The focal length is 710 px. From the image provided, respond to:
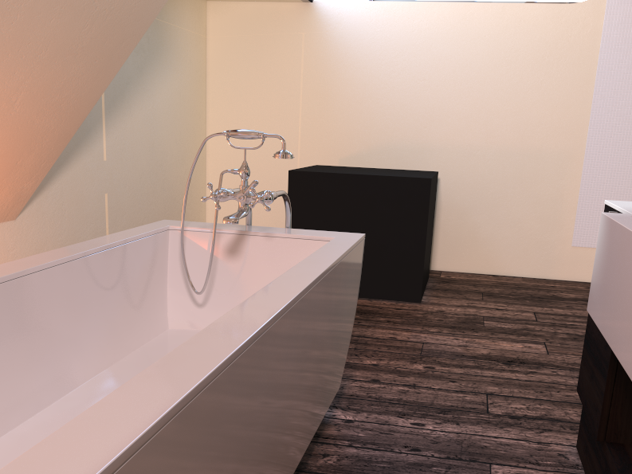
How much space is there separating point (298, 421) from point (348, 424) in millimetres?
705

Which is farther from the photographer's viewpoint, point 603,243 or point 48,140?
point 48,140

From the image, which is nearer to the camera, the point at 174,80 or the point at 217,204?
the point at 217,204

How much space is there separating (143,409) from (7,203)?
251 centimetres

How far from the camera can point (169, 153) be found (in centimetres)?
496

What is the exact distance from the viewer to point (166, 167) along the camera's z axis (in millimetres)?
4923

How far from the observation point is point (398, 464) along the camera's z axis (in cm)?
220

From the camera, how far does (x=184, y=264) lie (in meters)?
2.49

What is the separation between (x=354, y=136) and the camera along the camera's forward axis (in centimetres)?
536

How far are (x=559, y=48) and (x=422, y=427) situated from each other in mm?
3448

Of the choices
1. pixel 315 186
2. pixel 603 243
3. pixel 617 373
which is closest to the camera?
pixel 603 243

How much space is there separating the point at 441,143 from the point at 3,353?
4020 millimetres

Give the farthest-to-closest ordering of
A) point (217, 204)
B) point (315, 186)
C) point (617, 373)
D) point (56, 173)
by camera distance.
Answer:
point (315, 186), point (56, 173), point (217, 204), point (617, 373)

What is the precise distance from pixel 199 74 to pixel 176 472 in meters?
4.73

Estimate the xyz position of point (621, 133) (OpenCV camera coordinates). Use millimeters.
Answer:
(2140, -725, 4946)

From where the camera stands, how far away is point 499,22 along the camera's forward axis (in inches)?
199

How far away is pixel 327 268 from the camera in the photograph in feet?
6.42

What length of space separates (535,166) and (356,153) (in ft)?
4.30

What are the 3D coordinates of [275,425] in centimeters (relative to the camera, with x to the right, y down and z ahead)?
(-9, 42, 155)

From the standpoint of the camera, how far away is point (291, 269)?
1.91 meters

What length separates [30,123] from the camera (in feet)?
9.27

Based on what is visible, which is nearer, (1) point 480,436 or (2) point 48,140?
(1) point 480,436

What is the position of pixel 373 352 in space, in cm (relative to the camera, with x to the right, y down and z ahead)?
(27, 55, 332)
